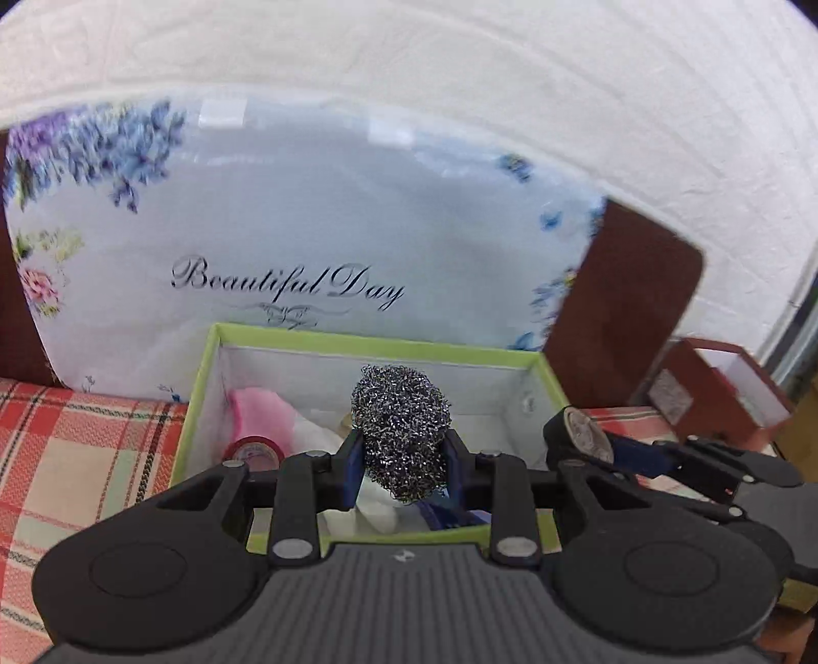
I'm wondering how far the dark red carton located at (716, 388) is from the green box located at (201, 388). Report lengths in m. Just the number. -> 0.551
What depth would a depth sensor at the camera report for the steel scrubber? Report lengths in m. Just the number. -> 0.141
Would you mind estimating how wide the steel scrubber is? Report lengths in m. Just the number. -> 0.032
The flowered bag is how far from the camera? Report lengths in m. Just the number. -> 0.237
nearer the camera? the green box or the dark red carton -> green box
